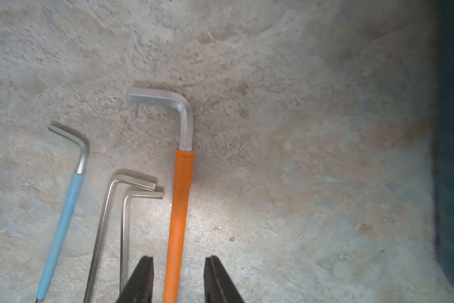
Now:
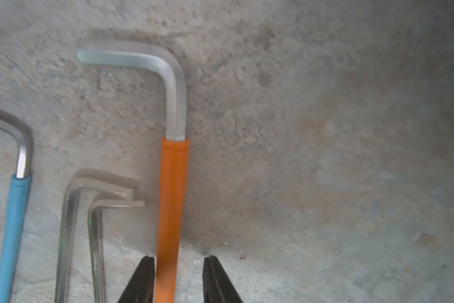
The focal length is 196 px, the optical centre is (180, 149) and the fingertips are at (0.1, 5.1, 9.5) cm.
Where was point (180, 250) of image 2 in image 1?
[185, 232]
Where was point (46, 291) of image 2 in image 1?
[82, 264]
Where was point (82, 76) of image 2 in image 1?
[127, 108]
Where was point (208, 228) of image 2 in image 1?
[206, 215]
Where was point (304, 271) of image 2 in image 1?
[278, 251]
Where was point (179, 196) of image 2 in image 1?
[186, 190]
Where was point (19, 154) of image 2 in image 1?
[81, 158]
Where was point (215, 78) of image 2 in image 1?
[211, 112]
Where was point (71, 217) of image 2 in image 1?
[108, 204]
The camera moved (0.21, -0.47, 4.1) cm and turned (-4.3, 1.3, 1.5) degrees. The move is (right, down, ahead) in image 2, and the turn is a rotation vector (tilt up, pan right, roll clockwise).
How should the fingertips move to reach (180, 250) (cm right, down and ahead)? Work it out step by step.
Match in image 1: (185, 232)
Lens distortion: small
Corrected for the turn = (185, 232) rotated by (4.3, -1.3, -1.5) degrees = (182, 215)
Shift in y = 215 - 250 = -35 px
Pixels from centre = 215 - 149 = 66 px
Depth = (focal length · move down - pixels from centre · move ahead) / shift = (196 · (-0.47) - 66 · 4.1) / (-35) = (-92.12 - 270.6) / (-35) = -362.72 / (-35) = 10.4 cm
Right of the camera ≈ 0.0 cm
Down from the camera ≈ 5.0 cm
From the fingertips = (right, down, depth) - fingertips = (0.0, 5.0, 10.4) - (0.1, 5.1, 9.5) = (-0.1, -0.1, 0.9) cm
Would closing now pinch that exact spot? maybe
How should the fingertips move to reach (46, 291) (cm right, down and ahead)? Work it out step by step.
Match in image 1: (82, 264)
Lens distortion: small
Corrected for the turn = (82, 264) rotated by (4.3, -1.3, -1.5) degrees = (83, 249)
Shift in y = 249 - 291 = -42 px
Pixels from centre = 249 - 149 = 100 px
Depth = (focal length · move down - pixels from centre · move ahead) / shift = (196 · (-0.47) - 100 · 4.1) / (-42) = (-92.12 - 410) / (-42) = -502.12 / (-42) = 12.0 cm
Right of the camera ≈ -8.3 cm
Down from the camera ≈ 8.1 cm
From the fingertips = (right, down, depth) - fingertips = (-8.3, 8.1, 12.0) - (0.1, 5.1, 9.5) = (-8.4, 3.0, 2.5) cm
Would closing now pinch that exact spot? no
